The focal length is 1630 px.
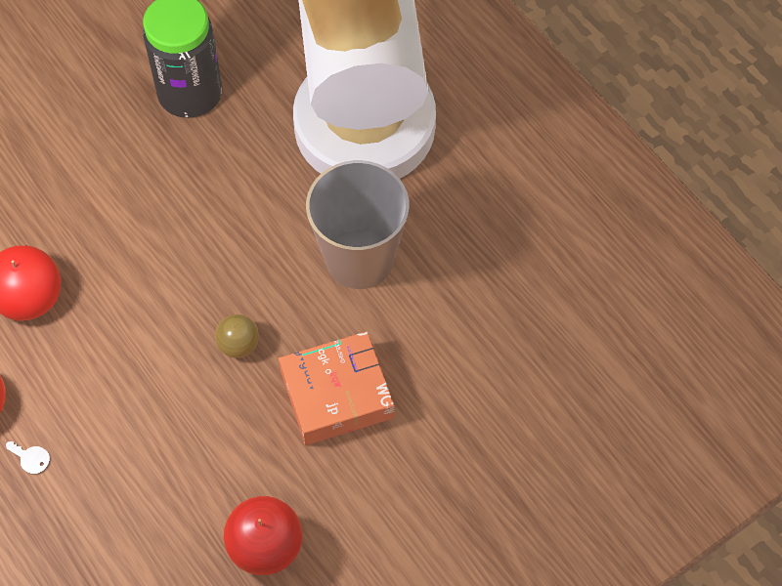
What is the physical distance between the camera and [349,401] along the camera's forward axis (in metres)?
1.44

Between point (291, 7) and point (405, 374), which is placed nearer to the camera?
point (405, 374)

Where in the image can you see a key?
[30, 458]

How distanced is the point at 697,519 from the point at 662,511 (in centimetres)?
3.1

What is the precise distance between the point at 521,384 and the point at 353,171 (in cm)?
24.6

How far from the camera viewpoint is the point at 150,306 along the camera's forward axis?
151.3 centimetres

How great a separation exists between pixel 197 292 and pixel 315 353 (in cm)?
13.9

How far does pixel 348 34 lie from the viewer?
4.561 feet

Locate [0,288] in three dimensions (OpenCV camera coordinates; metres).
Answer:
(-0.350, -0.004, 1.457)

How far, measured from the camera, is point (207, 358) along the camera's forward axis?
148.9 centimetres

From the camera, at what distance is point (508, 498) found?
56.25 inches

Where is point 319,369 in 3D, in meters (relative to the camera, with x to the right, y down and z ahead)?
(-0.064, 0.068, 1.450)

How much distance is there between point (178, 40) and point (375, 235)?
0.846 feet

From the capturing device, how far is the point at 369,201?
150.6 centimetres

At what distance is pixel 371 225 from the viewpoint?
1534 millimetres

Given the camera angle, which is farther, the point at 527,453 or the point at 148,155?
the point at 148,155

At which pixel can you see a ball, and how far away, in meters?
(237, 336), 1.457 meters

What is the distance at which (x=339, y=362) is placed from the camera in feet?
4.77

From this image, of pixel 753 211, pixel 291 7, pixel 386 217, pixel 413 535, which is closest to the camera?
pixel 413 535
